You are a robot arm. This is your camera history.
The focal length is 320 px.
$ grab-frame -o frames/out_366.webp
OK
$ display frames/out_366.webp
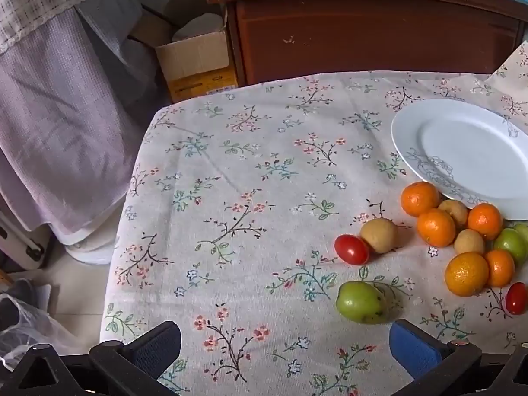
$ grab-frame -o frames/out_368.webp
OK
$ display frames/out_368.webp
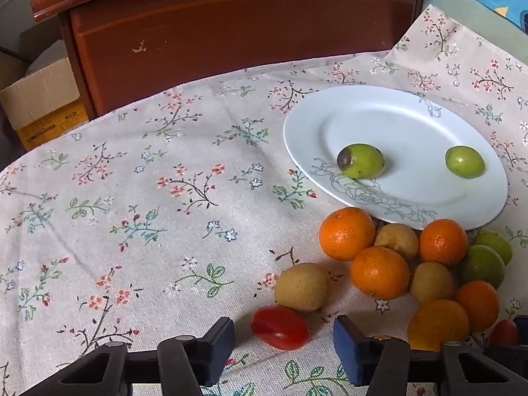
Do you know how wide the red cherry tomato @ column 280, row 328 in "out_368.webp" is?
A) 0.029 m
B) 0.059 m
A
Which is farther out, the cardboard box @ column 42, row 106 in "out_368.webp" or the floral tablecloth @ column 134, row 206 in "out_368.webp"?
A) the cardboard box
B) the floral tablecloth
A
